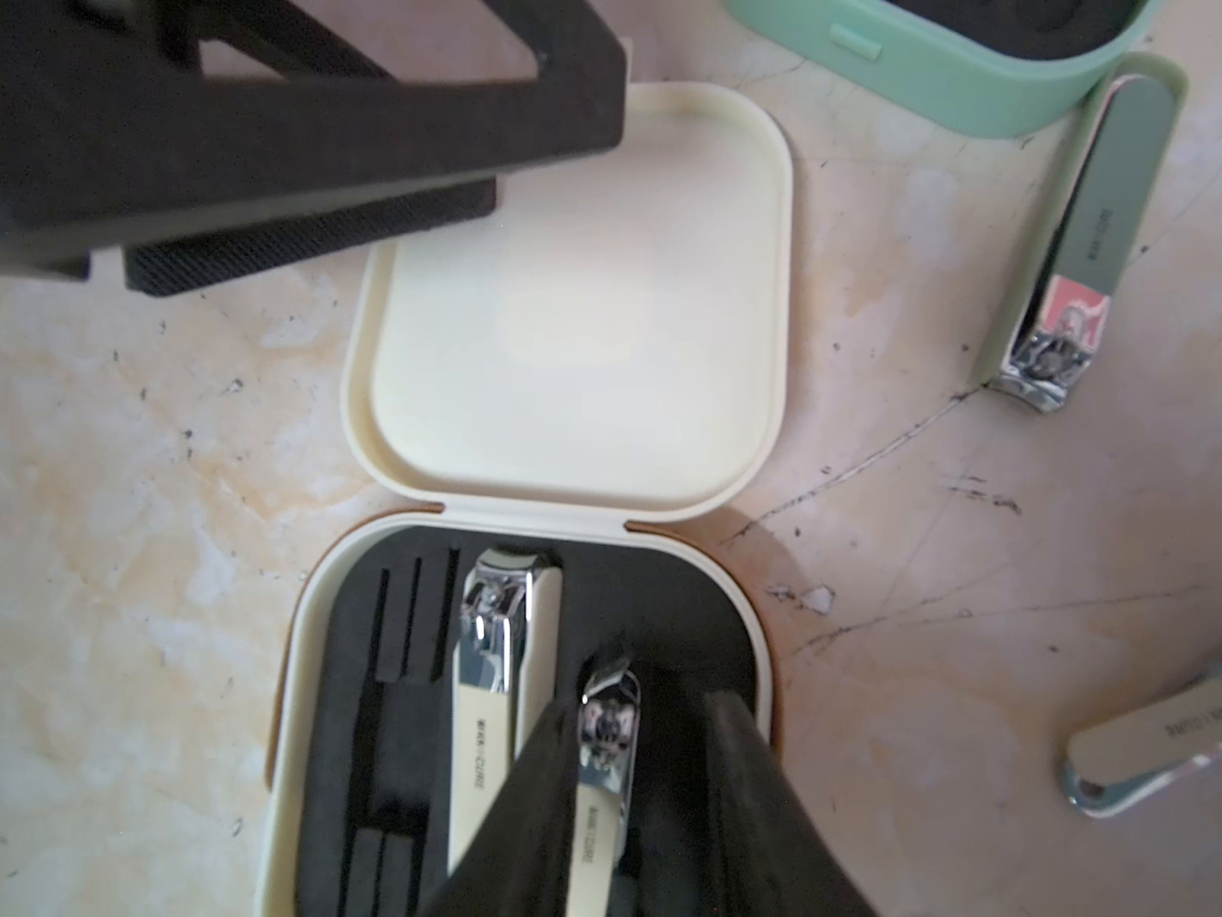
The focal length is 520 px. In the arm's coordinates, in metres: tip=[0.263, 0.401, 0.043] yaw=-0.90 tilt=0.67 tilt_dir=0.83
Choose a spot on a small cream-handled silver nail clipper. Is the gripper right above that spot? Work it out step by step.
Small cream-handled silver nail clipper: pixel (603, 793)
Where the gripper would land: (639, 725)
Gap right in the picture ≈ -0.007 m
Gap up in the picture ≈ -0.012 m
Picture right, in the arm's axes = (cos(yaw), sin(yaw)) = (cos(-0.90), sin(-0.90)) = (0.622, -0.783)
Picture up, in the arm's axes = (-sin(yaw), cos(yaw)) = (0.783, 0.622)
Move = gap right * picture right + gap up * picture up = -0.007 * (0.622, -0.783) + (-0.012) * (0.783, 0.622) = (-0.014, -0.002) m
Target = tip + move = (0.263, 0.401) + (-0.014, -0.002) = (0.249, 0.399) m
Length of the move = sqrt((-0.014)^2 + (-0.002)^2) = 0.014 m
Lined up (within 0.02 m)? 0.014 < 0.02, so yes
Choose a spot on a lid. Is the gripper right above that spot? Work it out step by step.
Lid: pixel (573, 319)
Where the gripper would land: (639, 725)
Gap right in the picture ≈ -0.019 m
Gap up in the picture ≈ 0.090 m
Picture right, in the arm's axes = (cos(yaw), sin(yaw)) = (cos(-0.90), sin(-0.90)) = (0.622, -0.783)
Picture up, in the arm's axes = (-sin(yaw), cos(yaw)) = (0.783, 0.622)
Move = gap right * picture right + gap up * picture up = -0.019 * (0.622, -0.783) + 0.090 * (0.783, 0.622) = (0.059, 0.071) m
Target = tip + move = (0.263, 0.401) + (0.059, 0.071) = (0.322, 0.472) m
Length of the move = sqrt(0.059^2 + 0.071^2) = 0.092 m
Lined up (within 0.02 m)? 0.092 >= 0.02, so no
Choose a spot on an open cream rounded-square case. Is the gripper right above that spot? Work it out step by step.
Open cream rounded-square case: pixel (304, 659)
Where the gripper would land: (639, 725)
Gap right in the picture ≈ -0.076 m
Gap up in the picture ≈ 0.010 m
Picture right, in the arm's axes = (cos(yaw), sin(yaw)) = (cos(-0.90), sin(-0.90)) = (0.622, -0.783)
Picture up, in the arm's axes = (-sin(yaw), cos(yaw)) = (0.783, 0.622)
Move = gap right * picture right + gap up * picture up = -0.076 * (0.622, -0.783) + 0.010 * (0.783, 0.622) = (-0.039, 0.066) m
Target = tip + move = (0.263, 0.401) + (-0.039, 0.066) = (0.224, 0.467) m
Length of the move = sqrt((-0.039)^2 + 0.066^2) = 0.077 m
Lined up (within 0.02 m)? 0.077 >= 0.02, so no
